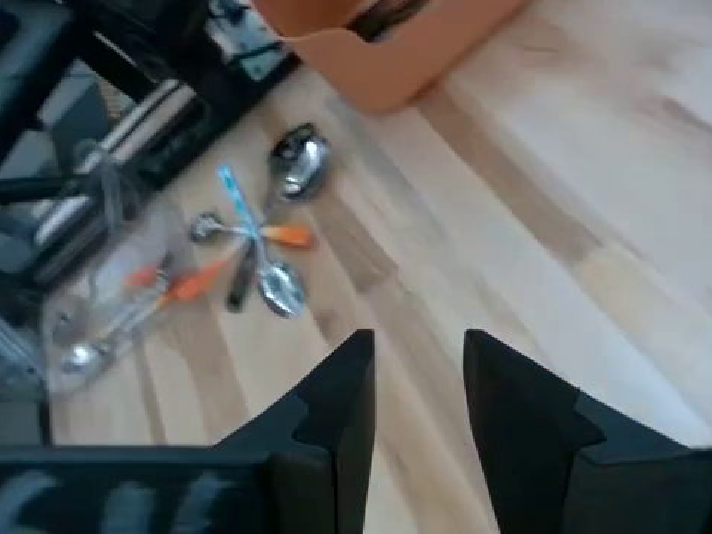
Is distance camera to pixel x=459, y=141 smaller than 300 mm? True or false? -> false
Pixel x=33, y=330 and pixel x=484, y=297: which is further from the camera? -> pixel x=33, y=330
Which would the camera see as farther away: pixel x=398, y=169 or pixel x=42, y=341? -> pixel x=42, y=341
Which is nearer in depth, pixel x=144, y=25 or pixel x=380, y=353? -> pixel x=380, y=353
